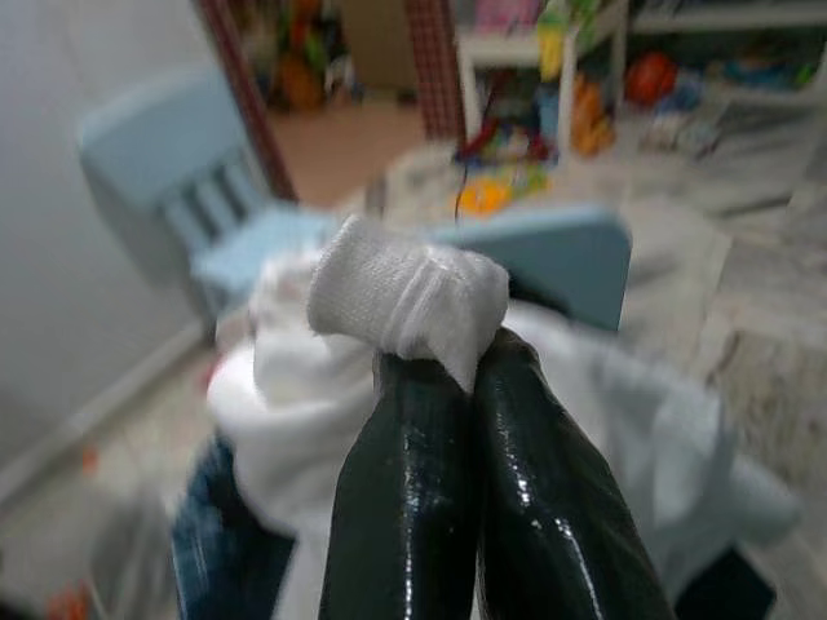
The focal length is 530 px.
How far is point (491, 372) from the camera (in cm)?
7.2
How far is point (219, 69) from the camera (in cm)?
119.2
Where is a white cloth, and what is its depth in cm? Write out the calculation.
Pixel: (420, 300)
Opposite edges: (321, 262), (495, 332)
Apparent span = sqrt((495 - 321)^2 + (332 - 262)^2) = 188 px
Actual span: about 2.8 cm
Depth = focal length * actual span / apparent span = 530 * 2.8 / 188 = 7.9 cm
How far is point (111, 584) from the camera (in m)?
0.939
